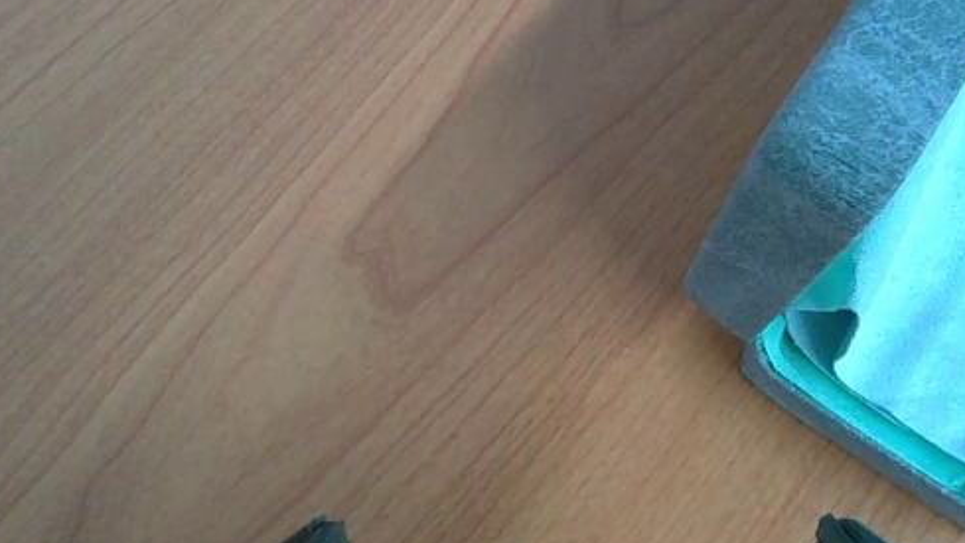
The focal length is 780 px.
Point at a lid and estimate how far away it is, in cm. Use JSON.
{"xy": [843, 141], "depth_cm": 9.1}
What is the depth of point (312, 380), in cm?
16.5
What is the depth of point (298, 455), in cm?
15.9
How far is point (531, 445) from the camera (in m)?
0.160
